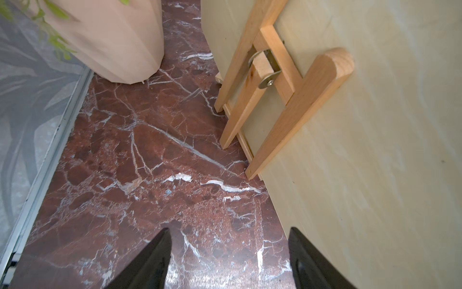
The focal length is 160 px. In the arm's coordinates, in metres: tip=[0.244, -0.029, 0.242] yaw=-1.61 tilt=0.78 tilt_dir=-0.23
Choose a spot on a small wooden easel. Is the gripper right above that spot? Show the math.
Small wooden easel: at (304, 93)
Spot straight below the gripper: (207, 208)
Error right in the picture ≈ 0.054 m
Error up in the picture ≈ 0.088 m
Picture right, in the arm's axes = (cos(yaw), sin(yaw)) = (cos(-1.61), sin(-1.61)) = (-0.039, -0.999)
Picture up, in the arm's axes = (-sin(yaw), cos(yaw)) = (0.999, -0.039)
Move = error right · picture right + error up · picture up = 0.054 · (-0.039, -0.999) + 0.088 · (0.999, -0.039) = (0.086, -0.057) m
New position = tip + move = (0.244, -0.029) + (0.086, -0.057) = (0.330, -0.086) m
Distance to move = √(0.086² + (-0.057)²) = 0.103 m
Lined up (within 0.02 m)? 0.103 ≥ 0.02, so no
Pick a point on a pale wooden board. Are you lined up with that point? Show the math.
Pale wooden board: at (363, 180)
Spot straight below the gripper: (207, 208)
Error right in the picture ≈ 0.094 m
Error up in the picture ≈ 0.031 m
Picture right, in the arm's axes = (cos(yaw), sin(yaw)) = (cos(-1.61), sin(-1.61)) = (-0.039, -0.999)
Picture up, in the arm's axes = (-sin(yaw), cos(yaw)) = (0.999, -0.039)
Move = error right · picture right + error up · picture up = 0.094 · (-0.039, -0.999) + 0.031 · (0.999, -0.039) = (0.027, -0.095) m
New position = tip + move = (0.244, -0.029) + (0.027, -0.095) = (0.271, -0.124) m
Distance to move = √(0.027² + (-0.095)²) = 0.099 m
Lined up (within 0.02 m)? 0.099 ≥ 0.02, so no
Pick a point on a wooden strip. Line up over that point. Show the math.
Wooden strip: at (332, 66)
Spot straight below the gripper: (207, 208)
Error right in the picture ≈ 0.053 m
Error up in the picture ≈ 0.087 m
Picture right, in the arm's axes = (cos(yaw), sin(yaw)) = (cos(-1.61), sin(-1.61)) = (-0.039, -0.999)
Picture up, in the arm's axes = (-sin(yaw), cos(yaw)) = (0.999, -0.039)
Move = error right · picture right + error up · picture up = 0.053 · (-0.039, -0.999) + 0.087 · (0.999, -0.039) = (0.085, -0.056) m
New position = tip + move = (0.244, -0.029) + (0.085, -0.056) = (0.329, -0.085) m
Distance to move = √(0.085² + (-0.056)²) = 0.102 m
Lined up before moving (within 0.02 m)? 0.102 ≥ 0.02, so no
